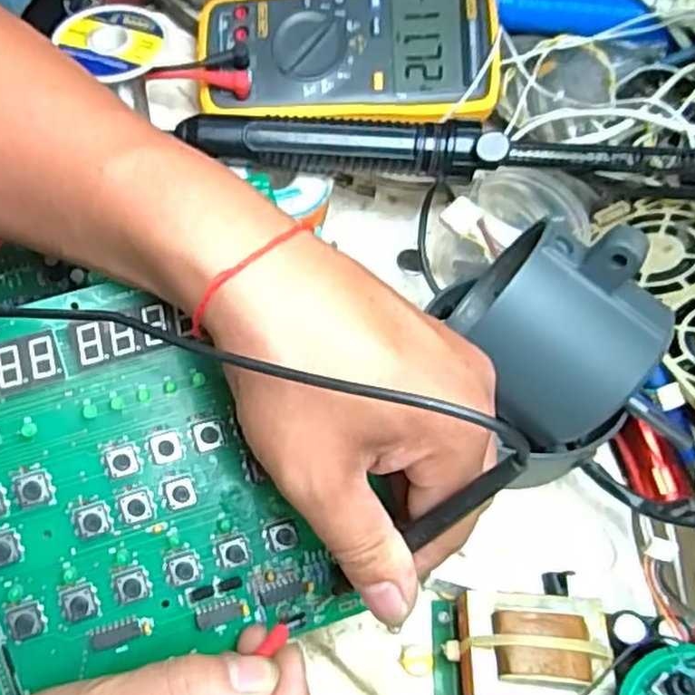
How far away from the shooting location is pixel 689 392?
1.230 ft

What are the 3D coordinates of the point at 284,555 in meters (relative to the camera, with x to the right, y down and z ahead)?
(-0.027, 0.087, 0.286)

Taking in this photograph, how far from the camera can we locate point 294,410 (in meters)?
0.22

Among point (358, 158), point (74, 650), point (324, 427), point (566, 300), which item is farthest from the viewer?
point (358, 158)

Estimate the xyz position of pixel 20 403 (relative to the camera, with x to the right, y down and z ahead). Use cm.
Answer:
(-12.7, 2.2, 25.7)

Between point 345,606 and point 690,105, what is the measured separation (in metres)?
0.35

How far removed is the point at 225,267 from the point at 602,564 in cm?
25.0

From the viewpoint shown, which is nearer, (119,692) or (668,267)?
(119,692)

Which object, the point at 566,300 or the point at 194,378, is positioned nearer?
the point at 194,378

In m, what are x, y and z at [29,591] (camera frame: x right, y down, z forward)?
(-0.124, 0.095, 0.250)

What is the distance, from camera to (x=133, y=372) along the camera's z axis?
0.27 meters

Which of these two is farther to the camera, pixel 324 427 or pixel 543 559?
pixel 543 559

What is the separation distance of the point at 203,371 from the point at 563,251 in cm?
15.9

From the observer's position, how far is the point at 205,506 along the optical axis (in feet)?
0.91

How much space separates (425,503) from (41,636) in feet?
0.51

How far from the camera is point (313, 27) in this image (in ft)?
1.53

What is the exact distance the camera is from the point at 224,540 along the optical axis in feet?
0.91

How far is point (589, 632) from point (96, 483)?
8.50 inches

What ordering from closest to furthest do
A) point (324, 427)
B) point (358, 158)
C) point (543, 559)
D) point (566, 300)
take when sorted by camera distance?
point (324, 427), point (566, 300), point (543, 559), point (358, 158)

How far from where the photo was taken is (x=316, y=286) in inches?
8.97

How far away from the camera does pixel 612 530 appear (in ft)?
1.22

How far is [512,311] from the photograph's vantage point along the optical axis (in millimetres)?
327

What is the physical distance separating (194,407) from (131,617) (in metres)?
0.09
